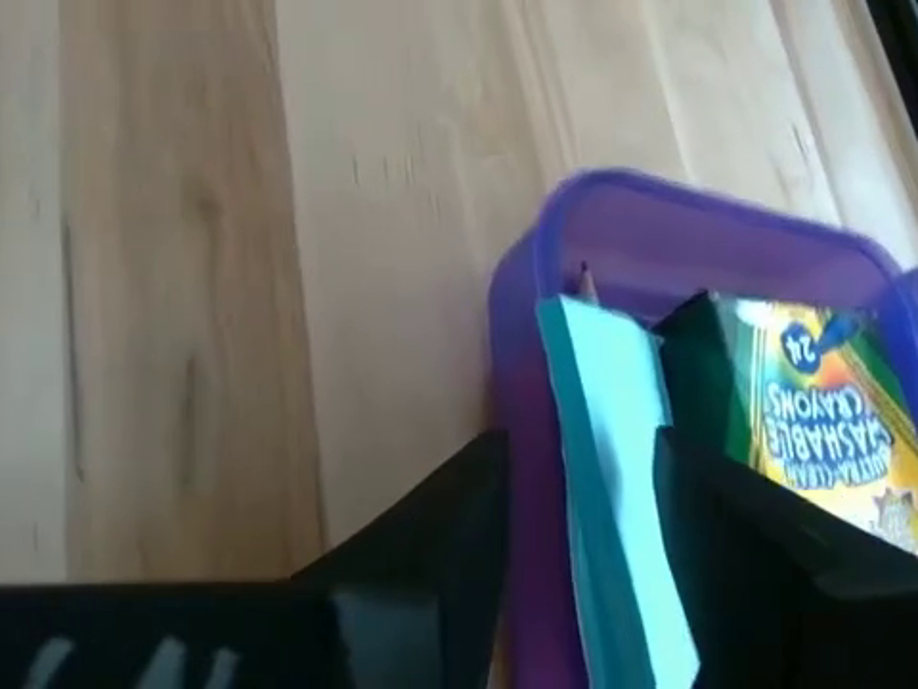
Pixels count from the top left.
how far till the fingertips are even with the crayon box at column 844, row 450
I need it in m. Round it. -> 0.05 m
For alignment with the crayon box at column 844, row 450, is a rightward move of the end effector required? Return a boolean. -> true
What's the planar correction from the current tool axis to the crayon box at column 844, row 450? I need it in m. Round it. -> 0.07 m to the right, 0.03 m down
